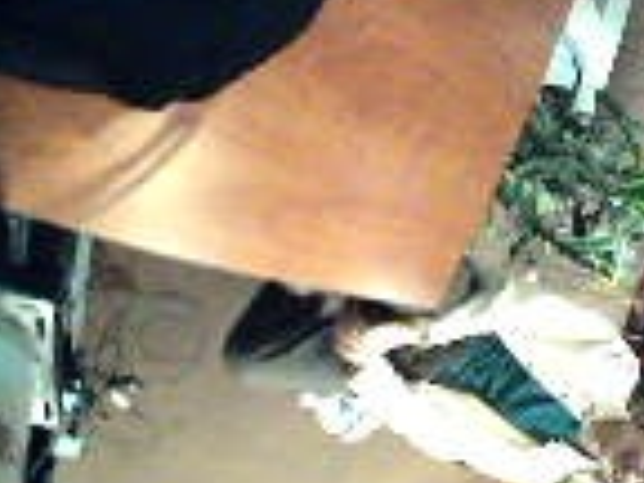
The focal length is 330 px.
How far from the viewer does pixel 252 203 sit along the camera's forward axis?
312 millimetres

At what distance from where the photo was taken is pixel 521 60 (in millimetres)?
357

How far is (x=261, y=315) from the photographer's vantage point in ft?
2.663

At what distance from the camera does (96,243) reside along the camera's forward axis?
969 mm

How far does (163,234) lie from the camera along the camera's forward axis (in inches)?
11.45

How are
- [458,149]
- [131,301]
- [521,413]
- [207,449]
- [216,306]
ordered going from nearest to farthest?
[458,149], [521,413], [131,301], [216,306], [207,449]

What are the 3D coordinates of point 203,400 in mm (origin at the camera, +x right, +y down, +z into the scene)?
(-514, 657, 1332)

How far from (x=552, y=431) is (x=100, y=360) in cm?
141.3

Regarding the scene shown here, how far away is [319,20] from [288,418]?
1.689 meters

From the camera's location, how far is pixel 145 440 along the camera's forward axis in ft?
4.217

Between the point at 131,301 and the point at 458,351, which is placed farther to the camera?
the point at 131,301

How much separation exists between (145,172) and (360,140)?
19.9 centimetres

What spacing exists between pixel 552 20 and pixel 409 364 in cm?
77.2

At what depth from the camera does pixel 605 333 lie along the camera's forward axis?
0.592m

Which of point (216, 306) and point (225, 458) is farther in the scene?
point (225, 458)

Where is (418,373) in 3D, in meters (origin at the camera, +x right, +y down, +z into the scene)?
(0.225, 0.327, 0.770)

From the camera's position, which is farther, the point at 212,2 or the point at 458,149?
the point at 458,149

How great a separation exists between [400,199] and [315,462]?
1961 millimetres

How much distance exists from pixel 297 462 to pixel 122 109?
2004mm

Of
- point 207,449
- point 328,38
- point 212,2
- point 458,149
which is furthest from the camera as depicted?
point 207,449

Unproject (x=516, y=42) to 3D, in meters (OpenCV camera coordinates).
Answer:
(0.243, -0.262, 0.344)

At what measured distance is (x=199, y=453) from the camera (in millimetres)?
1423

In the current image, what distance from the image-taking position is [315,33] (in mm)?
269
